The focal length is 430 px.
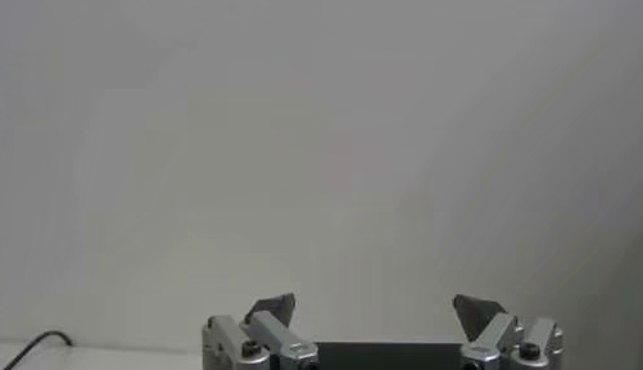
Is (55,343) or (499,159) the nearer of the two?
(499,159)

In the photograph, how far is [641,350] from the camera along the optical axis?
58.1cm

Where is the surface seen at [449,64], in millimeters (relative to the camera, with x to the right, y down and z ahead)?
(180, -167, 589)

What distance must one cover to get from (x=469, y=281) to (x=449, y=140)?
0.684 ft

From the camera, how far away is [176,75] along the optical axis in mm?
641

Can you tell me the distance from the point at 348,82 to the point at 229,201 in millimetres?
244

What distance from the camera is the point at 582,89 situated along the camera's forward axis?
56.9 centimetres

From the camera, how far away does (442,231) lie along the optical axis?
605 millimetres

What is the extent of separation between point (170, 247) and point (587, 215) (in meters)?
0.618

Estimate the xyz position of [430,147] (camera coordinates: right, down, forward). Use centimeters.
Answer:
(15.6, -5.3, 60.0)

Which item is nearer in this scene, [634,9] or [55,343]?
[634,9]

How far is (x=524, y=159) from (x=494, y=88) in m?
0.110

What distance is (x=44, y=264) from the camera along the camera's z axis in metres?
0.696

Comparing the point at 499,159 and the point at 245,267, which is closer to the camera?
the point at 499,159

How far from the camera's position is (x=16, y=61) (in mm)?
675

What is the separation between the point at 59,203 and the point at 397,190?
1.700 feet

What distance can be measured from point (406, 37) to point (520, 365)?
0.530m

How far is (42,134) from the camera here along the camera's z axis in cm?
67.7

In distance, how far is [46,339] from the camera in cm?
70.6

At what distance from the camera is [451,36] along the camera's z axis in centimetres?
58.7

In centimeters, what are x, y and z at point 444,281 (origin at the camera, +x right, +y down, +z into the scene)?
(18.2, 14.3, 61.0)
